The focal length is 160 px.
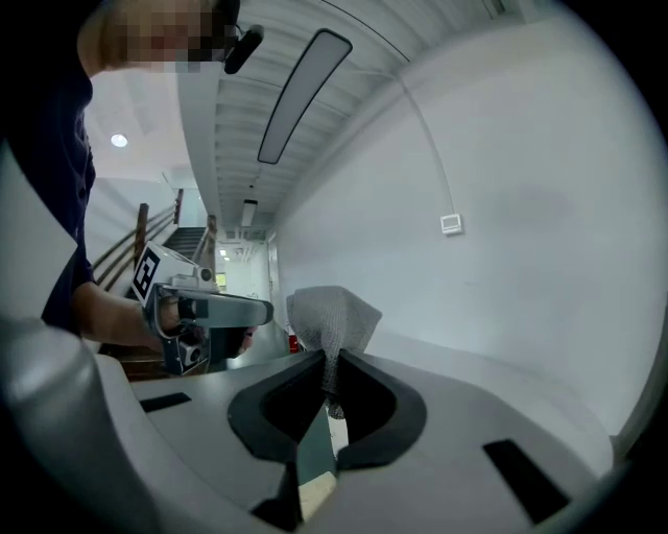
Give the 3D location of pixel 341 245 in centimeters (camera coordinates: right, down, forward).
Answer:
(5.8, -20.5, 122.4)

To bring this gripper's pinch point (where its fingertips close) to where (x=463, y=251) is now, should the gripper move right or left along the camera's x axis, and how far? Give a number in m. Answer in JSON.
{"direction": "right", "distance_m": 0.537}

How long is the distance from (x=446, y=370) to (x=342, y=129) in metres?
1.843

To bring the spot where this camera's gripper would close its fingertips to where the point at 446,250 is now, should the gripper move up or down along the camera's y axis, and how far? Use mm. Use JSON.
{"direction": "up", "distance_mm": 144}

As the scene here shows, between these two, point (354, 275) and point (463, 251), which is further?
point (354, 275)

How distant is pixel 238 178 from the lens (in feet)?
5.811

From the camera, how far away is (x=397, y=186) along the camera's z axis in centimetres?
77.6

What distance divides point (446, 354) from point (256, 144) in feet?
7.457

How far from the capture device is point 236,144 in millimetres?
1212

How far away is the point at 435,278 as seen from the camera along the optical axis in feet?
2.128

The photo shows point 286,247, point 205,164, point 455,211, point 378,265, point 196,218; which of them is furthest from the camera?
point 196,218

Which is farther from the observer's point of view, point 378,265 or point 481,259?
point 378,265

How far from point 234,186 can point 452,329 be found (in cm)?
280.1

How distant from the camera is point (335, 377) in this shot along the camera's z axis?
0.098 metres

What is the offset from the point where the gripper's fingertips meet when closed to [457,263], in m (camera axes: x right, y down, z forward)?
(0.523, -0.088, 0.458)

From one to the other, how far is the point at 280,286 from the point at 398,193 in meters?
2.573

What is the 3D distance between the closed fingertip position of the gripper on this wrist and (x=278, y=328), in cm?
343.3

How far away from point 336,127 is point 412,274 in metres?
1.466

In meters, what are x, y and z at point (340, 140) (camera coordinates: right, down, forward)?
(0.055, -1.142, 1.139)

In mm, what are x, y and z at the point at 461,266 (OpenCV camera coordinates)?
(526, -22, 550)

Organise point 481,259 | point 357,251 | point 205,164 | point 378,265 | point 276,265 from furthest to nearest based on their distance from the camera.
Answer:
1. point 276,265
2. point 205,164
3. point 357,251
4. point 378,265
5. point 481,259

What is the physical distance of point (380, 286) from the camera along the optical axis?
927 mm

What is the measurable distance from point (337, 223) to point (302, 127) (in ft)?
3.404

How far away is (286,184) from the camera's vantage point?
82.26 inches

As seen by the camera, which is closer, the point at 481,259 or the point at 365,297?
the point at 481,259

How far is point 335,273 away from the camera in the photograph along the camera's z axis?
52.01 inches

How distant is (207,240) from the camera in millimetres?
2033
